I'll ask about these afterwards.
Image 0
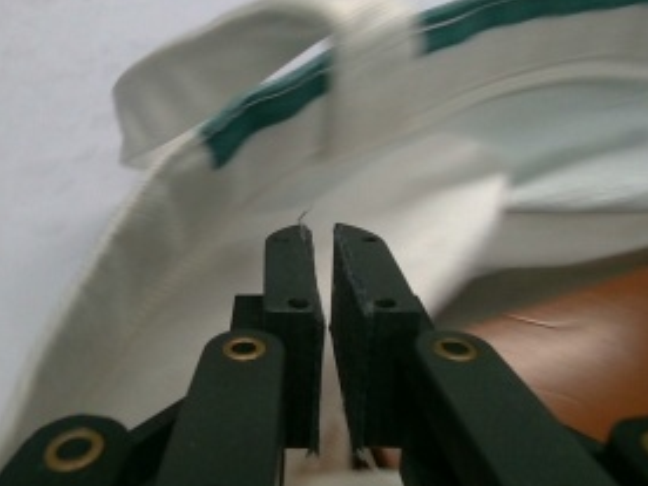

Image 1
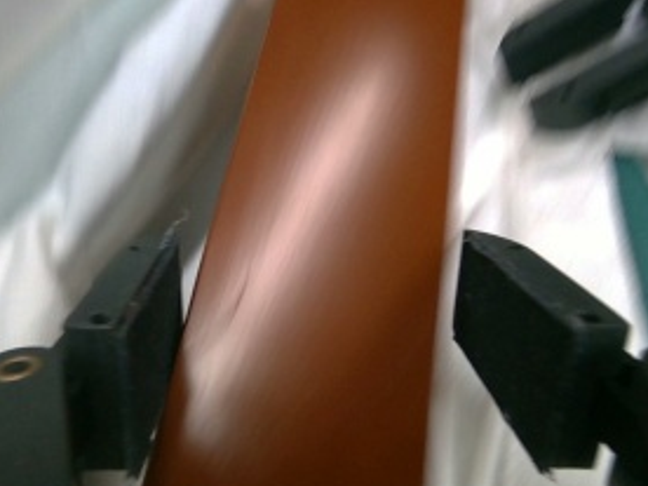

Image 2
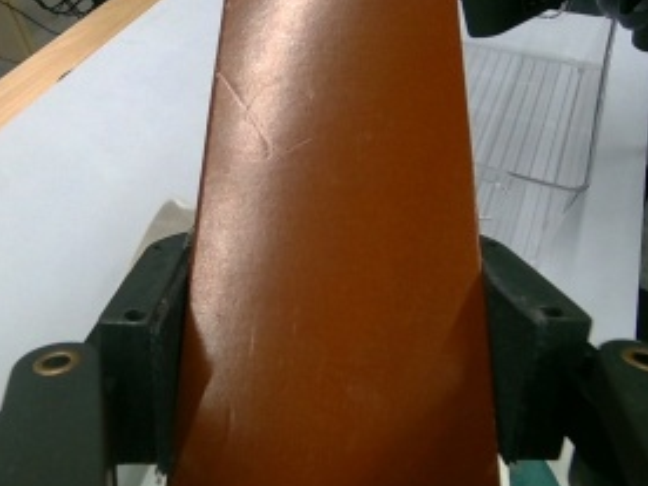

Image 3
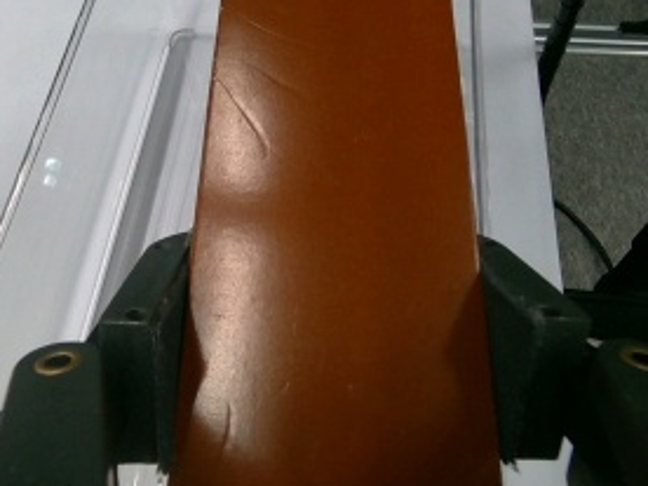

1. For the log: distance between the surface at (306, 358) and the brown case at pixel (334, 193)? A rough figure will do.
3 centimeters
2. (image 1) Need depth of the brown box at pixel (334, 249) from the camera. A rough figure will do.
8 centimeters
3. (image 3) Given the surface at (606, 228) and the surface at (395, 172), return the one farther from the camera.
The surface at (606, 228)
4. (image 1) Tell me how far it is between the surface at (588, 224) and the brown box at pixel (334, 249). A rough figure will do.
13 centimeters
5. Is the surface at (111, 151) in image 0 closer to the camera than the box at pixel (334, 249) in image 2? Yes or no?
No
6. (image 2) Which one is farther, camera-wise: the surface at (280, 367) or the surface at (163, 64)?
The surface at (163, 64)
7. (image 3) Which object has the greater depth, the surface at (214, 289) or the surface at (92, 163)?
The surface at (92, 163)
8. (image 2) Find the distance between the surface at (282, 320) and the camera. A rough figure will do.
8 centimeters
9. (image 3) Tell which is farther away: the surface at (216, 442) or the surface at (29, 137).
The surface at (29, 137)
